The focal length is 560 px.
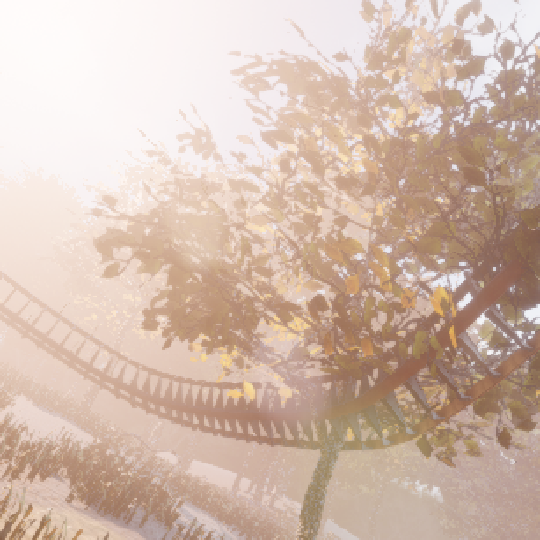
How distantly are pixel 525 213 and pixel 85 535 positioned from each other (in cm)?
1455

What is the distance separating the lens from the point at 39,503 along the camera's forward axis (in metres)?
16.3

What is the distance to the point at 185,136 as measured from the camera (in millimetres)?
19167

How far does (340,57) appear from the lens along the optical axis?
15072mm

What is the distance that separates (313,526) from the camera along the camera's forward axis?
1552cm

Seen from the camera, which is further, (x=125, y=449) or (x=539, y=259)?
(x=125, y=449)

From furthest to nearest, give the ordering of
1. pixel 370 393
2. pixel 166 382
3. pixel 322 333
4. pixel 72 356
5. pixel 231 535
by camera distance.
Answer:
pixel 166 382
pixel 231 535
pixel 72 356
pixel 322 333
pixel 370 393

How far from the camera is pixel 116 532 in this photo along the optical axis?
60.3 feet

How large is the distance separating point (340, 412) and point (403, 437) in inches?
71.3

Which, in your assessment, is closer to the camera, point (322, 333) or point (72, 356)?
point (322, 333)

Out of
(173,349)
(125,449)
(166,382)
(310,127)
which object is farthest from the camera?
(173,349)

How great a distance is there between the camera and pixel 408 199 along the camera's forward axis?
12.3 metres

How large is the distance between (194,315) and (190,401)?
36.0 feet

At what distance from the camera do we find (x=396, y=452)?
58.7 metres

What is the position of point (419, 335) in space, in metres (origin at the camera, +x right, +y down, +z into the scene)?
(3.25, 1.47, 12.56)

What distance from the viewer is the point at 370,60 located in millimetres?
15682

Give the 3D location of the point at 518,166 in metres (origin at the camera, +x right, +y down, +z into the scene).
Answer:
(6.70, -2.78, 15.97)

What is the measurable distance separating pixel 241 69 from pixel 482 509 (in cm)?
7817

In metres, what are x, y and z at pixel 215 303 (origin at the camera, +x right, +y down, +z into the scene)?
(-1.47, 0.92, 14.72)

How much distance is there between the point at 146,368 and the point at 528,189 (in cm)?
2033

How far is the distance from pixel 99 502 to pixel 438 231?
1681cm

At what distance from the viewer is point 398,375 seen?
533 inches

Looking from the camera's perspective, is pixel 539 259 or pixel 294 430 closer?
pixel 539 259
